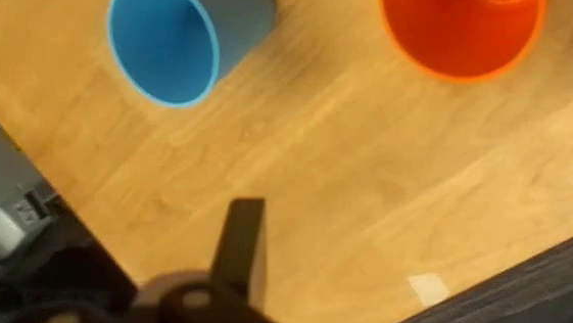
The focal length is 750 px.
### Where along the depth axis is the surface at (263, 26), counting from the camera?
463 millimetres.

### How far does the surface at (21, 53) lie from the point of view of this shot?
613 millimetres.

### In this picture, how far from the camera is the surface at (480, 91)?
431 millimetres.

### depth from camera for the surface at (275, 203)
550 millimetres.

